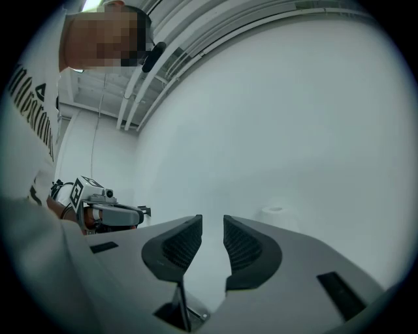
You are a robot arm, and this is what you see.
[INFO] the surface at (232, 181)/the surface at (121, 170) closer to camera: The surface at (232, 181).
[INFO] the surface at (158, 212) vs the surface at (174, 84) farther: The surface at (174, 84).
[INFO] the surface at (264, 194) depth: 31 centimeters.
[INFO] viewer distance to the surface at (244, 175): 37 centimeters.
